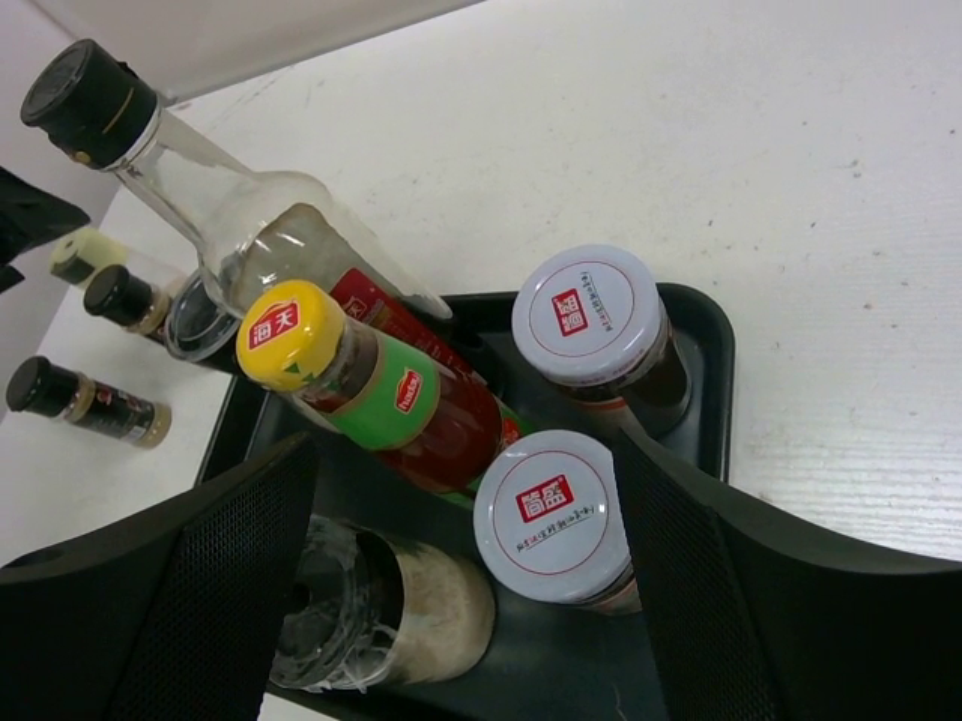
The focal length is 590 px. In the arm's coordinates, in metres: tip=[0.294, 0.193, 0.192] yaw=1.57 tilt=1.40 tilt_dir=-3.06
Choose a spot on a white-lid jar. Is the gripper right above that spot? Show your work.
White-lid jar: pixel (549, 532)
Going straight down, the gripper lands at: (569, 514)
Gap right in the picture: about -0.008 m
Gap up in the picture: about -0.006 m
Picture right, in the arm's axes = (cos(yaw), sin(yaw)) = (cos(1.57), sin(1.57)) = (0.001, 1.000)
Picture up, in the arm's axes = (-sin(yaw), cos(yaw)) = (-1.000, 0.001)
Move = gap right * picture right + gap up * picture up = -0.008 * (0.001, 1.000) + (-0.006) * (-1.000, 0.001) = (0.006, -0.008) m
Goal = tip + move = (0.294, 0.193) + (0.006, -0.008) = (0.300, 0.185) m
Distance to move = sqrt(0.006^2 + (-0.008)^2) = 0.010 m
Lined up (within 0.02 m)? 0.010 < 0.02, so yes
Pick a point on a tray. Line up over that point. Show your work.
Tray: pixel (556, 661)
Going straight down, the gripper lands at: (569, 514)
Gap right in the picture: about -0.044 m
Gap up in the picture: about -0.043 m
Picture right, in the arm's axes = (cos(yaw), sin(yaw)) = (cos(1.57), sin(1.57)) = (0.001, 1.000)
Picture up, in the arm's axes = (-sin(yaw), cos(yaw)) = (-1.000, 0.001)
Move = gap right * picture right + gap up * picture up = -0.044 * (0.001, 1.000) + (-0.043) * (-1.000, 0.001) = (0.043, -0.044) m
Goal = tip + move = (0.294, 0.193) + (0.043, -0.044) = (0.337, 0.149) m
Distance to move = sqrt(0.043^2 + (-0.044)^2) = 0.062 m
Lined up already (within 0.02 m)? 0.062 >= 0.02, so no
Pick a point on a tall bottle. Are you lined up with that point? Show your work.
Tall bottle: pixel (262, 229)
Going straight down, the gripper lands at: (569, 514)
Gap right in the picture: about -0.073 m
Gap up in the picture: about 0.089 m
Picture right, in the arm's axes = (cos(yaw), sin(yaw)) = (cos(1.57), sin(1.57)) = (0.001, 1.000)
Picture up, in the arm's axes = (-sin(yaw), cos(yaw)) = (-1.000, 0.001)
Move = gap right * picture right + gap up * picture up = -0.073 * (0.001, 1.000) + 0.089 * (-1.000, 0.001) = (-0.089, -0.073) m
Goal = tip + move = (0.294, 0.193) + (-0.089, -0.073) = (0.205, 0.120) m
Distance to move = sqrt((-0.089)^2 + (-0.073)^2) = 0.115 m
Lined up (within 0.02 m)? 0.115 >= 0.02, so no
